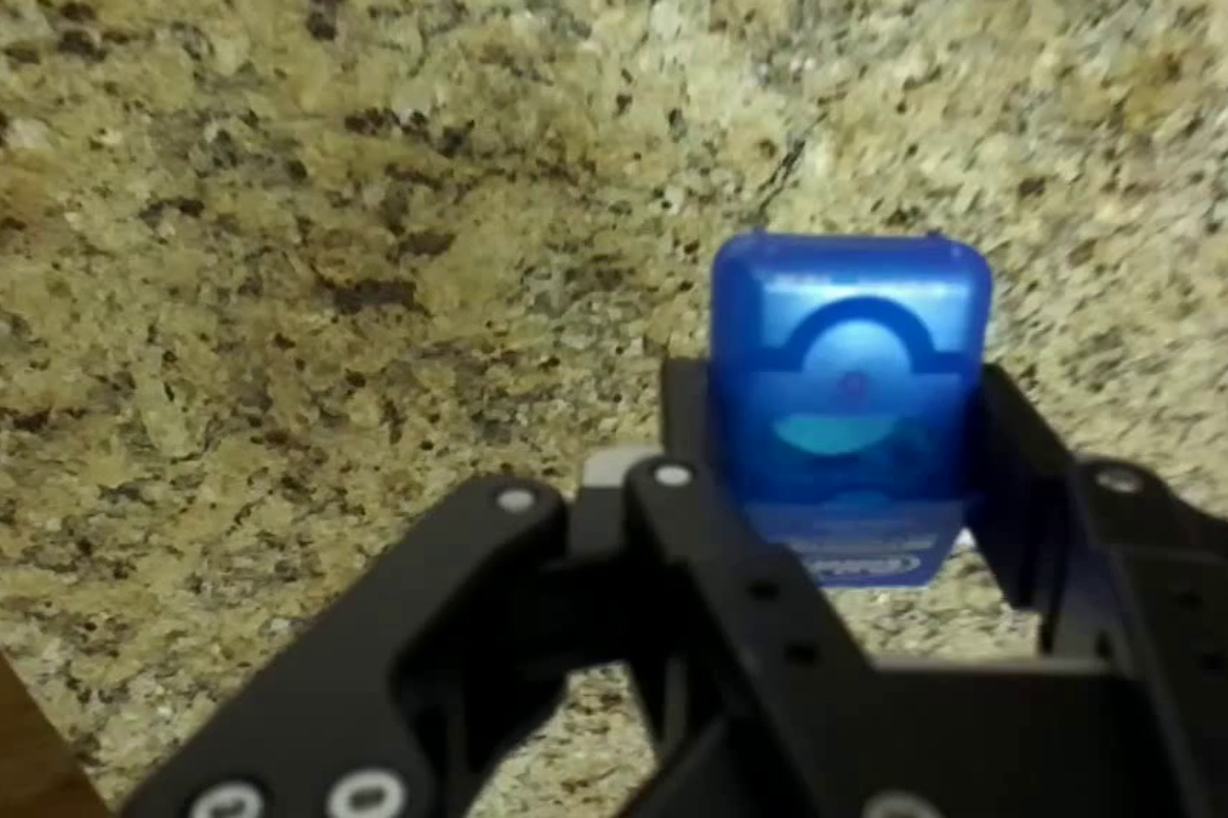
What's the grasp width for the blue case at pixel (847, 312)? 0.037 m
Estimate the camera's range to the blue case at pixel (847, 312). 0.147 m
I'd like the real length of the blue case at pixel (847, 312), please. 0.053 m
